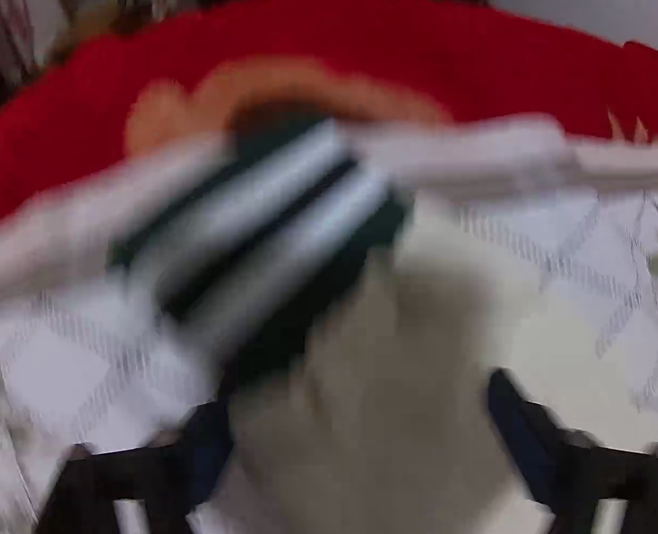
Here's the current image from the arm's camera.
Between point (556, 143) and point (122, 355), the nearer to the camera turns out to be point (122, 355).
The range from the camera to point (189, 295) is 0.100 m.
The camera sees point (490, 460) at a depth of 0.101 m.
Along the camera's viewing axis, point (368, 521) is 0.092 m out.
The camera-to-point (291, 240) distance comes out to 0.108 m.
